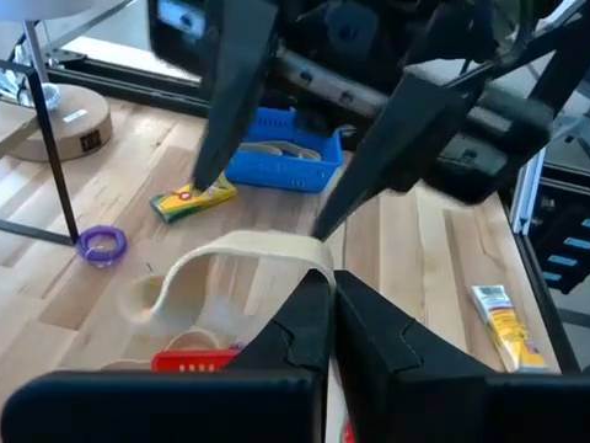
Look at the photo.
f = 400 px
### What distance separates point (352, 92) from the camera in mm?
172 millimetres

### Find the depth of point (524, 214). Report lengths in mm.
538 millimetres

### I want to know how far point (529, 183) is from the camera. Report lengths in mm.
539 millimetres

